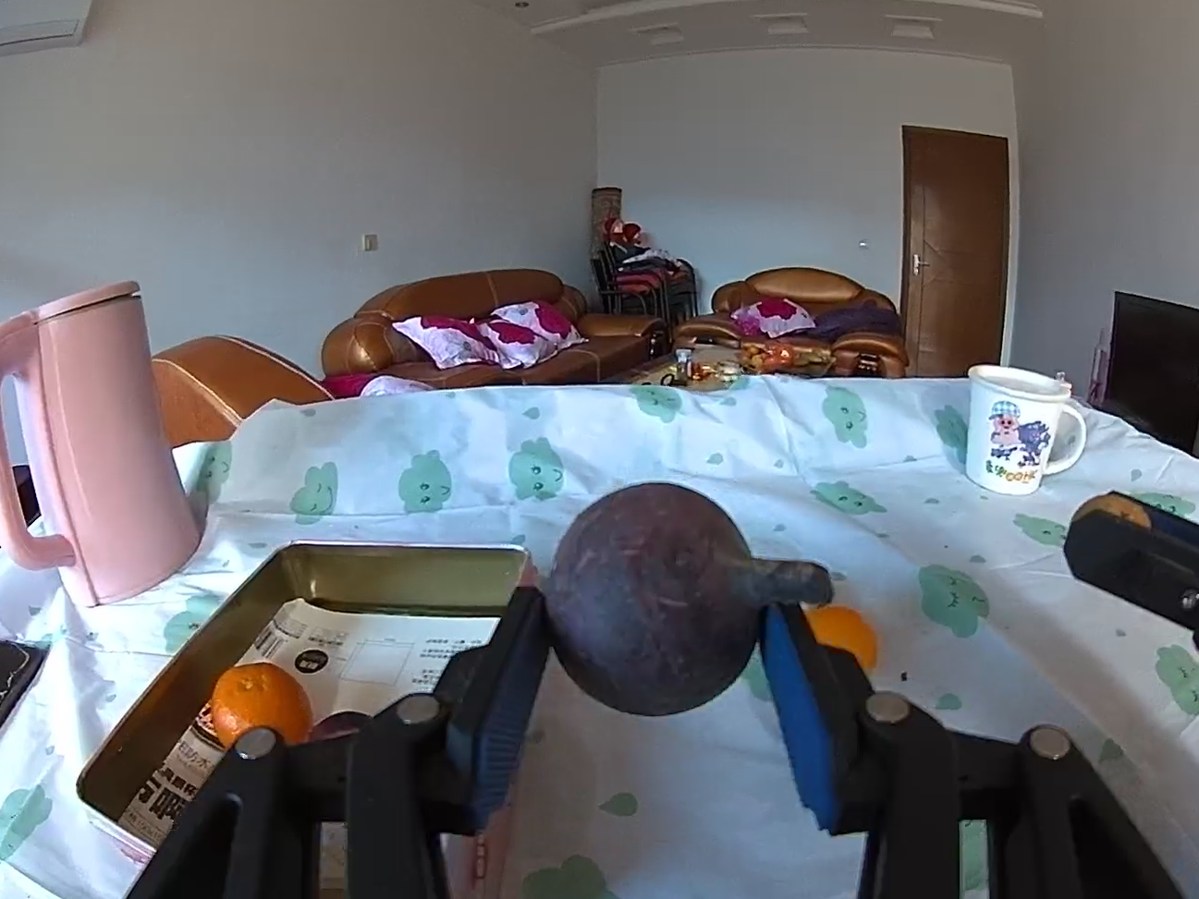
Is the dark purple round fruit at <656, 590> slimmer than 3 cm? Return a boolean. false
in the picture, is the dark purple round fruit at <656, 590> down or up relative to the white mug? down
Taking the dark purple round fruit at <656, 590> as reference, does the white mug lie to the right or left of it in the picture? right
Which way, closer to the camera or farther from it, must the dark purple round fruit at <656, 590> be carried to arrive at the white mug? farther
